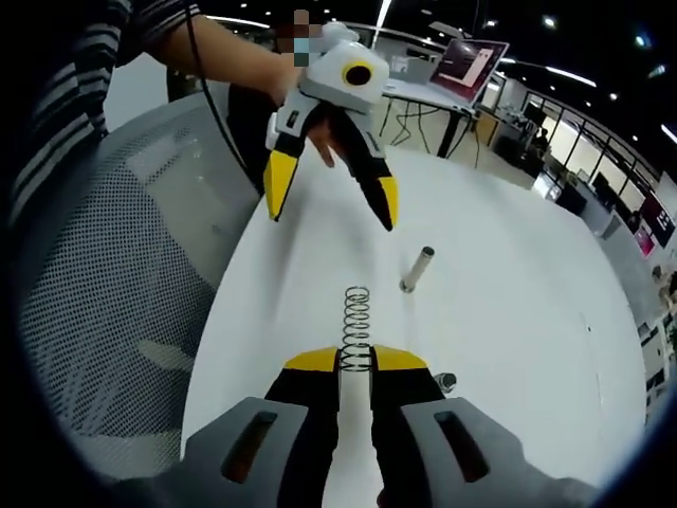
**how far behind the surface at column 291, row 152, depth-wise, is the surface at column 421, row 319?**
About 0.050 m further away.

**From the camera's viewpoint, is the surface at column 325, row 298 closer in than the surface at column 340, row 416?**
No.

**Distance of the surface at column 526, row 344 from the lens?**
Roughly 0.193 m from the viewpoint.

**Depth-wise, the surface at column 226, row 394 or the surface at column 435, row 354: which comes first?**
The surface at column 226, row 394 is nearer the lens.

